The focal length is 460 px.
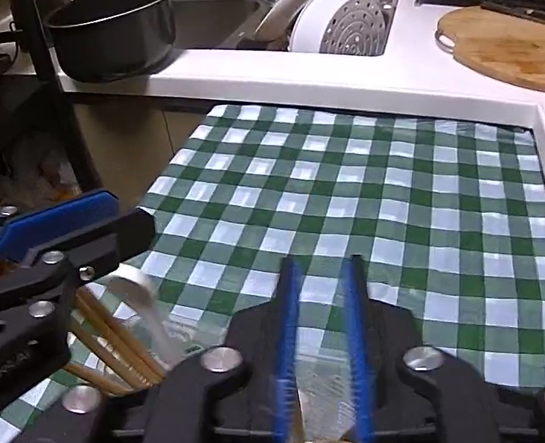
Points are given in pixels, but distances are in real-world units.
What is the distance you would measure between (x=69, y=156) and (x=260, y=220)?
0.551 metres

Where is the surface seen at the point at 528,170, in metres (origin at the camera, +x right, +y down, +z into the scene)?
(0.322, -0.057, 0.512)

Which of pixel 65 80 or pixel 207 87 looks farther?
pixel 65 80

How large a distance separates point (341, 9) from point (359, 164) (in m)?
0.325

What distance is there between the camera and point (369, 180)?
1.756 ft

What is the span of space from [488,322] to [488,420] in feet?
1.165

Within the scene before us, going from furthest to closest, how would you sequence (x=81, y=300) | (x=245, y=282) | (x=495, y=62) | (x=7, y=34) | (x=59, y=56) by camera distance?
1. (x=7, y=34)
2. (x=59, y=56)
3. (x=495, y=62)
4. (x=245, y=282)
5. (x=81, y=300)

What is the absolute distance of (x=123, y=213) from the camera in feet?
0.550

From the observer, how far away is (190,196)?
552 mm

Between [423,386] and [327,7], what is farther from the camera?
[327,7]

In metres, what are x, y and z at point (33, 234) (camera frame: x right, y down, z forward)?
(-0.096, 0.008, 0.166)

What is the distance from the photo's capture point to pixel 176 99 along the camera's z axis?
0.724 m

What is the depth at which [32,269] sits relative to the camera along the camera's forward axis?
131 mm

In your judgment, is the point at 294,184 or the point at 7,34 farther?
the point at 7,34

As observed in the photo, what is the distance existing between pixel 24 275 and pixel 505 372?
14.23 inches

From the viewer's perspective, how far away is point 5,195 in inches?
33.02

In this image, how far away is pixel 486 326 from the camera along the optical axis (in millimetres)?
373

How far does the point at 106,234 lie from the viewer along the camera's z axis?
160mm

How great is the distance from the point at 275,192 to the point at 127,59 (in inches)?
13.33

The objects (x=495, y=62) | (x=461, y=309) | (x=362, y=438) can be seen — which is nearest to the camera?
(x=362, y=438)

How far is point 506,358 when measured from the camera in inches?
13.68

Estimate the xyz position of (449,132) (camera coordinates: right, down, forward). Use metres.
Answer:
(0.242, -0.118, 0.586)

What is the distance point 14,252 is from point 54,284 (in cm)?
4.6
